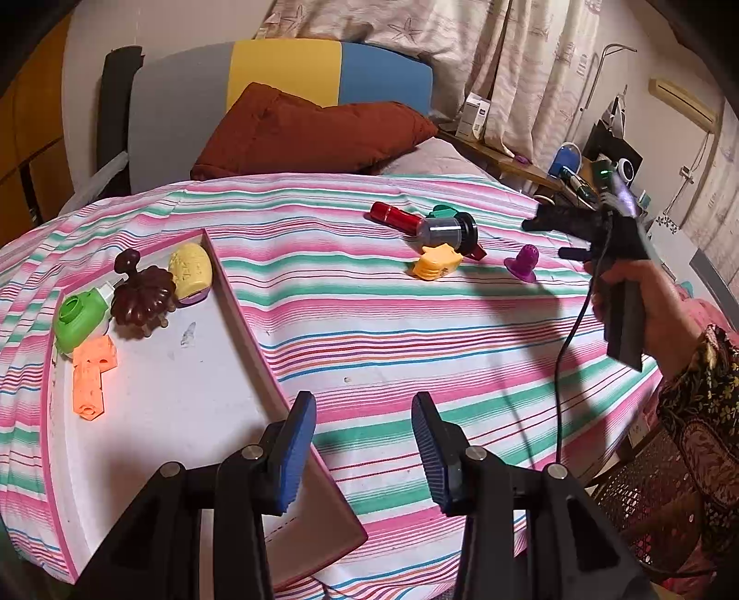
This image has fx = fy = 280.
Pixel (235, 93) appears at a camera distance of 61.2 cm.
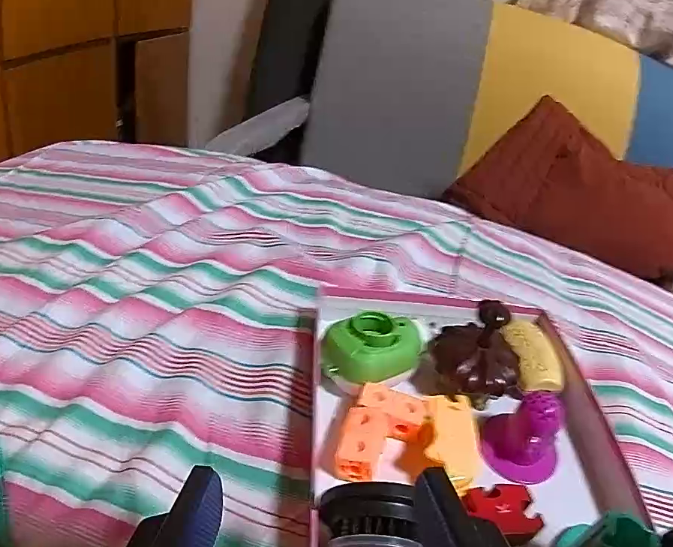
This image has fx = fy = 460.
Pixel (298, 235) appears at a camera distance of 45.9 cm.
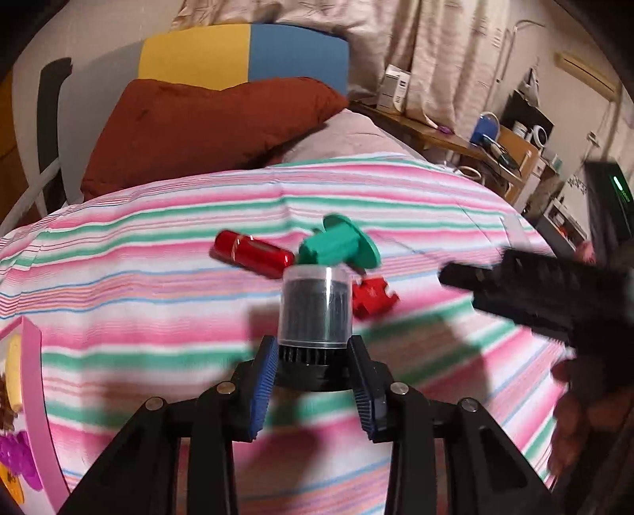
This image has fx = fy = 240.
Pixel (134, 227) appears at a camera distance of 21.7 cm.
